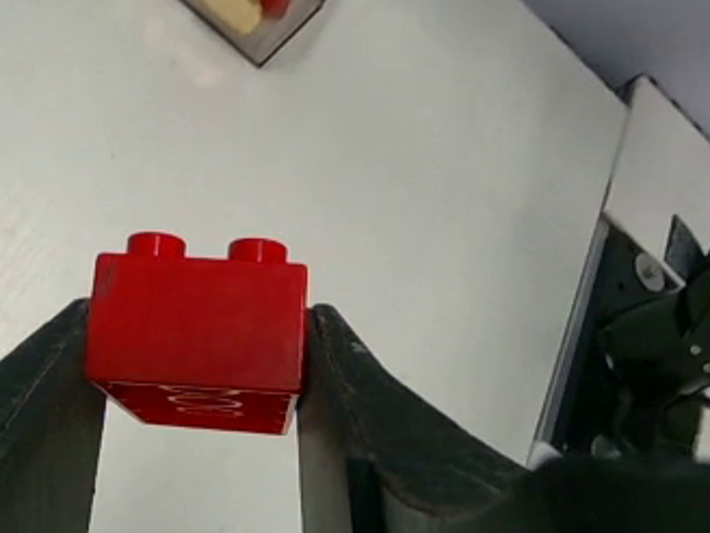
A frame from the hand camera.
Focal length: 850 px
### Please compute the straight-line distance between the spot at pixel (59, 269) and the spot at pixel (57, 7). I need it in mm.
146 mm

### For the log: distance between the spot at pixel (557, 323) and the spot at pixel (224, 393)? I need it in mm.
472 mm

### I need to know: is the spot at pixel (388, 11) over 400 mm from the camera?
Yes

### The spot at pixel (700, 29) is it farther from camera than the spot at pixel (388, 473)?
Yes

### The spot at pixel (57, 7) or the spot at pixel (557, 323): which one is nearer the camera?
The spot at pixel (57, 7)

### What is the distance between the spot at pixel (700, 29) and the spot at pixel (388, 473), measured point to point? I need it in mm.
737 mm

